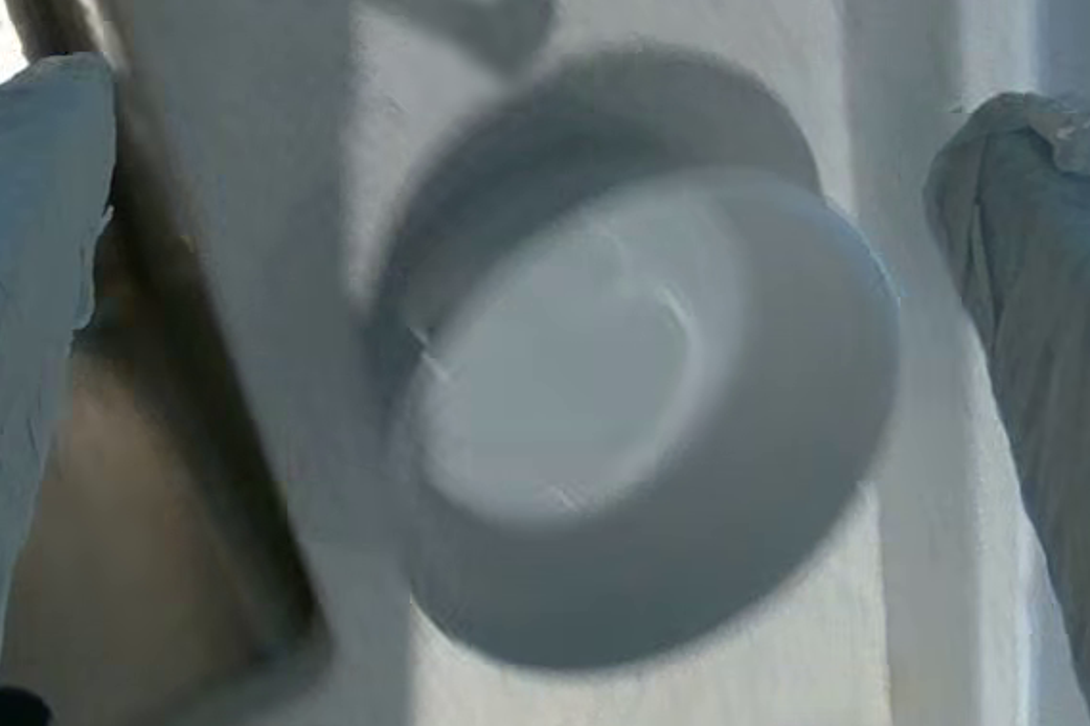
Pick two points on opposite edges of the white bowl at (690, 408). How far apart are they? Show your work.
True size ≈ 12.6 cm
Endpoints: (391, 459), (896, 374)
Size in the image = √((896 - 391)² + (459 - 374)²) = 512 px
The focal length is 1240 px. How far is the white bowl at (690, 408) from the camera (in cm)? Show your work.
Distance = focal length × true size / size in the image = 1240 × 12.6 / 512 = 30.5 cm
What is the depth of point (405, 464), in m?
0.30
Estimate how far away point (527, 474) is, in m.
0.31
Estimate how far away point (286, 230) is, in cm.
27.0
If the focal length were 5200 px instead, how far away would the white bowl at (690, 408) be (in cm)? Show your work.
Distance = focal length × true size / size in the image = 5200 × 12.6 / 512 = 128.0 cm
